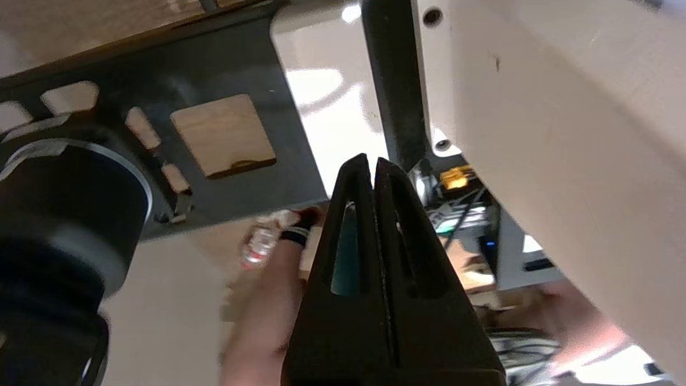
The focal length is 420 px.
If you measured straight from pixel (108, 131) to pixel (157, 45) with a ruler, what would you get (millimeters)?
65mm

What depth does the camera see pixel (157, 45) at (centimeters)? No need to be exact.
25cm

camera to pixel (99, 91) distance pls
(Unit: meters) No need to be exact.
0.27m

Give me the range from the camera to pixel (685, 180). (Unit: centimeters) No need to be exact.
12cm

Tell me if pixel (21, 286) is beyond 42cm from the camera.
No

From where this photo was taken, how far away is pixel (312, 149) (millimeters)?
304mm

